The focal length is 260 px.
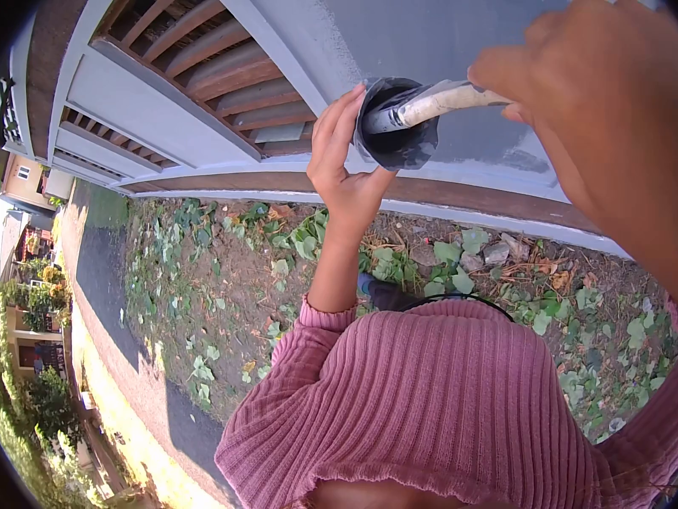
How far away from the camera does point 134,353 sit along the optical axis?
2.092 m

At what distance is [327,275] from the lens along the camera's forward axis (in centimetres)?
29.6

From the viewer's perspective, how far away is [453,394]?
164mm

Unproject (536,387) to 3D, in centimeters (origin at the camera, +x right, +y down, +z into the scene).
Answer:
(15.9, 10.8, 14.5)

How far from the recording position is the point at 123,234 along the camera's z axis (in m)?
2.421

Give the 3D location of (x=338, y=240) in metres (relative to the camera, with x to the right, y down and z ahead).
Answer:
(-0.001, -0.014, 0.262)

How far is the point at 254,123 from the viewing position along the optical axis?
71.5 cm

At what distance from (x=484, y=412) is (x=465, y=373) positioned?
4.2cm

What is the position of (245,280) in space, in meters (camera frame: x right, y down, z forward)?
(-0.605, 0.168, 1.610)

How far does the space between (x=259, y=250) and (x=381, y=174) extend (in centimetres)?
146.8

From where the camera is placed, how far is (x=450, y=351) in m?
0.203

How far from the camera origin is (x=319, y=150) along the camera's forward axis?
0.197 m

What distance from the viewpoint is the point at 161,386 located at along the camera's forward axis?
183.6 cm

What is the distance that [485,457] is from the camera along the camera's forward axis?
106 millimetres

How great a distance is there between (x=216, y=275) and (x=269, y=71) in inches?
61.20
